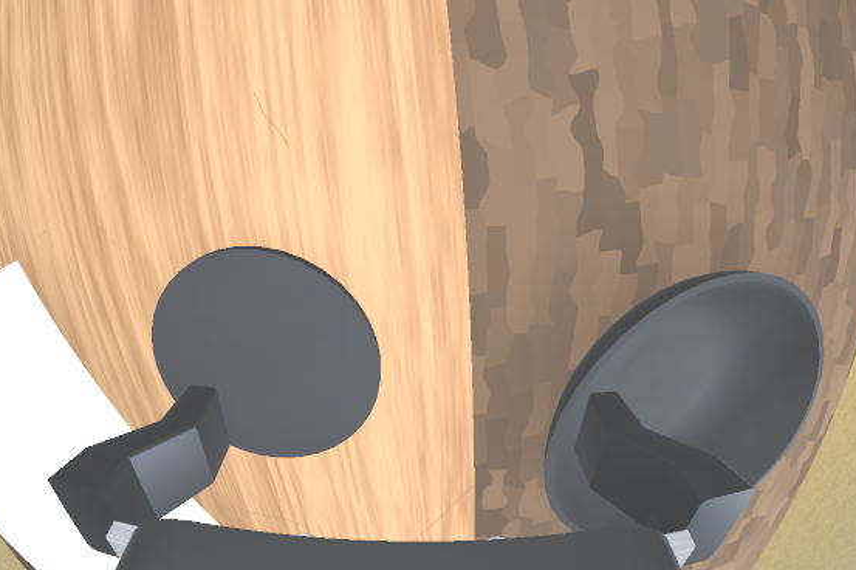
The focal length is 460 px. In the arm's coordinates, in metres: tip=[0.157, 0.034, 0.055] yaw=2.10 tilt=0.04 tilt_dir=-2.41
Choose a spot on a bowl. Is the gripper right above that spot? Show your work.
Bowl: at (695, 381)
Spot straight below the gripper: (404, 344)
Error right in the picture ≈ 0.132 m
Error up in the picture ≈ -0.020 m
Picture right, in the arm's axes = (cos(yaw), sin(yaw)) = (cos(2.10), sin(2.10)) = (-0.505, 0.863)
Picture up, in the arm's axes = (-sin(yaw), cos(yaw)) = (-0.863, -0.505)
Move = error right · picture right + error up · picture up = 0.132 · (-0.505, 0.863) + (-0.020) · (-0.863, -0.505) = (-0.049, 0.124) m
New position = tip + move = (0.157, 0.034) + (-0.049, 0.124) = (0.108, 0.158) m
Distance to move = √((-0.049)² + 0.124²) = 0.133 m
Lined up (within 0.02 m)? 0.133 ≥ 0.02, so no
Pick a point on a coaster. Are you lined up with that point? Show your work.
Coaster: at (270, 349)
Spot straight below the gripper: (404, 344)
Error right in the picture ≈ -0.052 m
Error up in the picture ≈ -0.002 m
Picture right, in the arm's axes = (cos(yaw), sin(yaw)) = (cos(2.10), sin(2.10)) = (-0.505, 0.863)
Picture up, in the arm's axes = (-sin(yaw), cos(yaw)) = (-0.863, -0.505)
Move = error right · picture right + error up · picture up = -0.052 · (-0.505, 0.863) + (-0.002) · (-0.863, -0.505) = (0.028, -0.044) m
New position = tip + move = (0.157, 0.034) + (0.028, -0.044) = (0.185, -0.010) m
Distance to move = √(0.028² + (-0.044)²) = 0.052 m
Lined up (within 0.02 m)? 0.052 ≥ 0.02, so no
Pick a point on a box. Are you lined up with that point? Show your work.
Box: at (16, 423)
Spot straight below the gripper: (404, 344)
Error right in the picture ≈ -0.172 m
Error up in the picture ≈ -0.030 m
Picture right, in the arm's axes = (cos(yaw), sin(yaw)) = (cos(2.10), sin(2.10)) = (-0.505, 0.863)
Picture up, in the arm's axes = (-sin(yaw), cos(yaw)) = (-0.863, -0.505)
Move = error right · picture right + error up · picture up = -0.172 · (-0.505, 0.863) + (-0.030) · (-0.863, -0.505) = (0.113, -0.133) m
New position = tip + move = (0.157, 0.034) + (0.113, -0.133) = (0.270, -0.099) m
Distance to move = √(0.113² + (-0.133)²) = 0.175 m
Lined up (within 0.02 m)? 0.175 ≥ 0.02, so no
